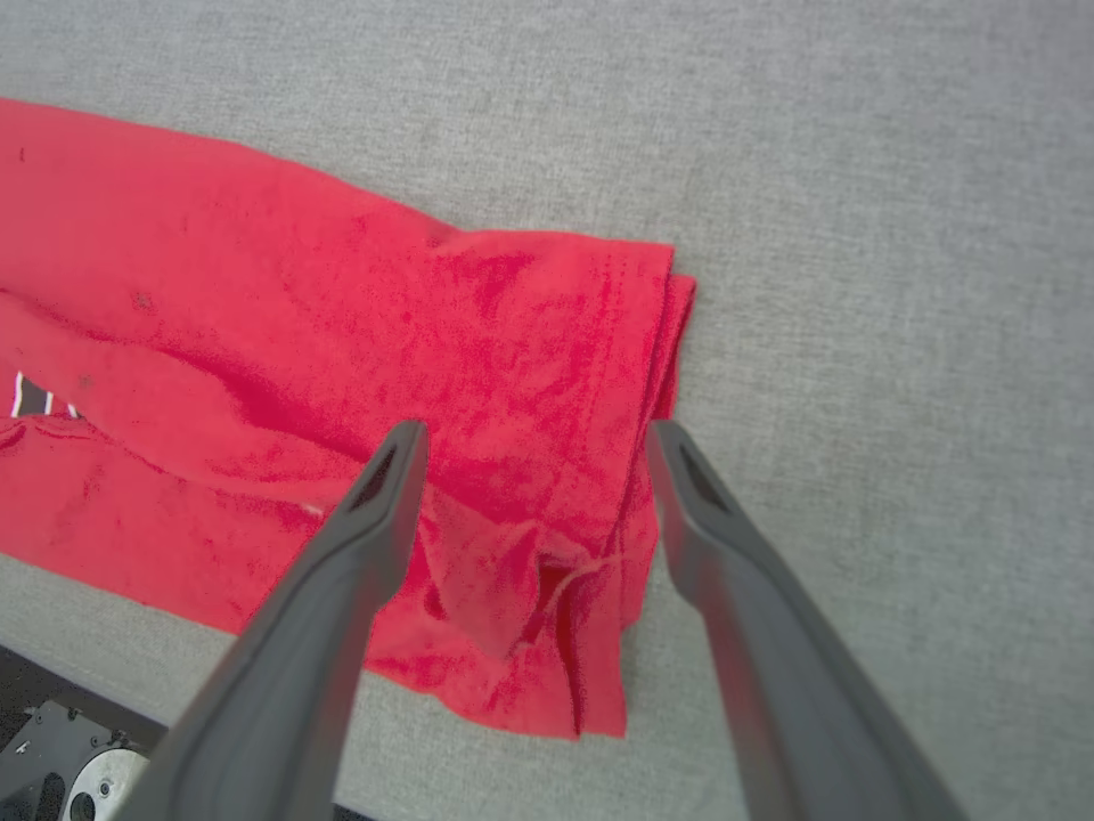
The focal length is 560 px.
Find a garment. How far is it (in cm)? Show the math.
Position in the image: (130, 269)
Edge pixels: (163, 608), (269, 158)
Apparent size = √((269 - 163)² + (608 - 158)²) = 462 px
Real size ≈ 14.4 cm
Depth = focal length · real size / apparent size = 560 · 14.4 / 462 = 17.5 cm
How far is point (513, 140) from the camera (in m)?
0.168
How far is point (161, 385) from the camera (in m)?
0.169
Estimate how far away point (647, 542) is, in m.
0.144
